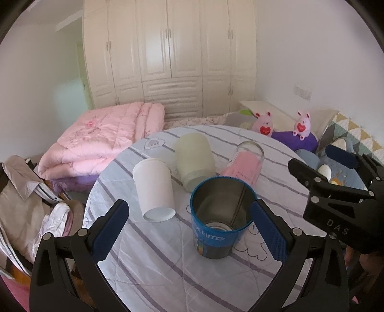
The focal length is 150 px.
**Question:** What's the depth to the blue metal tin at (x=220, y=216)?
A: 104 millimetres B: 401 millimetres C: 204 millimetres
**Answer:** C

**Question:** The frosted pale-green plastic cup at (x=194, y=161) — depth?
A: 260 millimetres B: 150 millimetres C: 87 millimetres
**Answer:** A

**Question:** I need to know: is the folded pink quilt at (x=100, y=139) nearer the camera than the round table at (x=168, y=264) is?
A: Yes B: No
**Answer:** B

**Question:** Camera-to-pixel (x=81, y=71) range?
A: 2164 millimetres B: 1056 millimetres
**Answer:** A

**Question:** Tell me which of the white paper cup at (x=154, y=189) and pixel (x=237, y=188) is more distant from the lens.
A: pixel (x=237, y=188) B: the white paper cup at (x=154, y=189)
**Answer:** B

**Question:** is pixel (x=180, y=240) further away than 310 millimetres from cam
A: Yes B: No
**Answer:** B

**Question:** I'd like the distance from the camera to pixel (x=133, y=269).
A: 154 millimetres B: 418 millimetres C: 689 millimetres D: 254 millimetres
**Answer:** A

